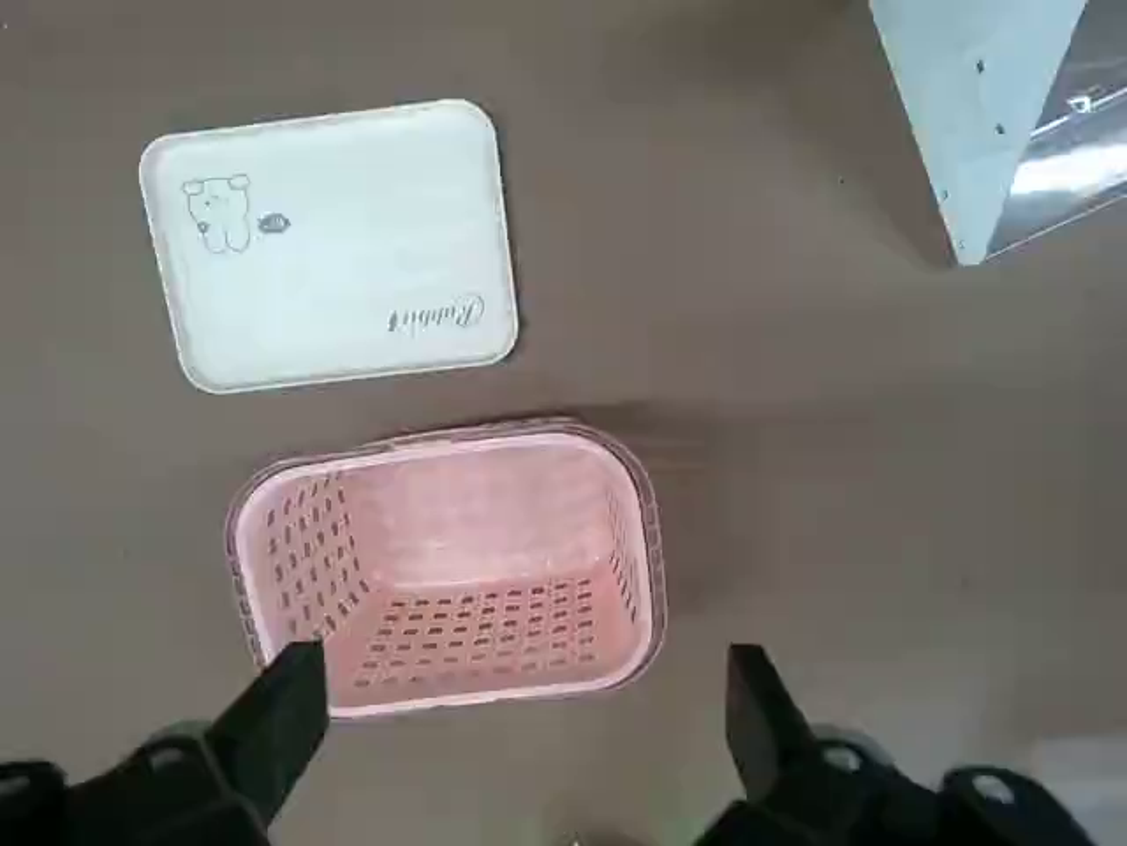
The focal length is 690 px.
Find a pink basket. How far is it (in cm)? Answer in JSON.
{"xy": [464, 564], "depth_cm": 64.9}
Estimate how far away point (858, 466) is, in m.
0.628
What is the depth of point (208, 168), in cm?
58.4
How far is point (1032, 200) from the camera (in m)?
0.530
